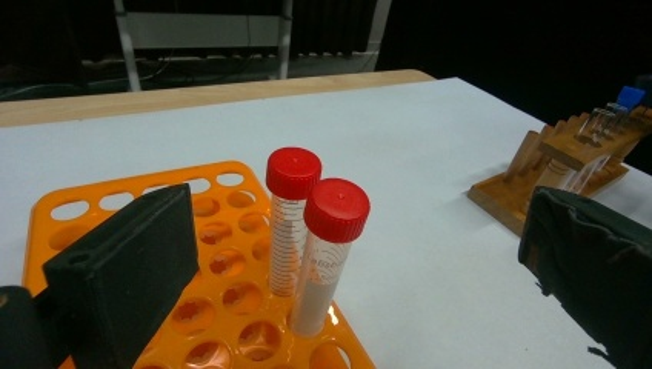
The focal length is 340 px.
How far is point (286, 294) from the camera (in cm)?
16.3
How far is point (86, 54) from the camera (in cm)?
175.6
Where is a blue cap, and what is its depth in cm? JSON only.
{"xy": [631, 96], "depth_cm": 29.5}
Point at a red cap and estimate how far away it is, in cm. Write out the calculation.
Position in the image: (339, 206)
Edge pixels: (308, 200), (365, 220)
Apparent span = √((365 − 308)² + (220 − 200)²) = 60 px
True span ≈ 1.9 cm
Depth = focal length × true span / apparent span = 340 × 1.9 / 60 = 10.8 cm
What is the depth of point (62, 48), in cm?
130.7
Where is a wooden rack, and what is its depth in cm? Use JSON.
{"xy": [552, 157], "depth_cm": 26.2}
